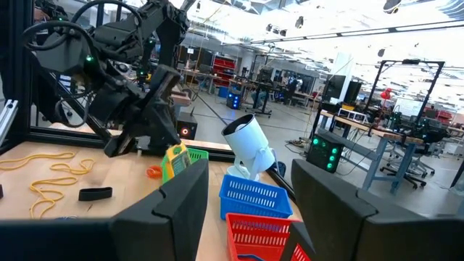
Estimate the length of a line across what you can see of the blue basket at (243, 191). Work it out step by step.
True span: about 15.7 cm
Edges: (220, 197), (287, 195)
Span in the image = sqrt((287 - 220)^2 + (197 - 195)^2) = 67 px
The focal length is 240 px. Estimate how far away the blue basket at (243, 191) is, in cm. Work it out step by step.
Distance = focal length * true span / span in the image = 240 * 15.7 / 67 = 56.2 cm
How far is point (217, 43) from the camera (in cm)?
504.4
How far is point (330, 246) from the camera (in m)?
0.075
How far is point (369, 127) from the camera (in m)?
3.019
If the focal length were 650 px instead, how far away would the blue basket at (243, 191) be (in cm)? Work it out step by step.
Distance = focal length * true span / span in the image = 650 * 15.7 / 67 = 152.3 cm
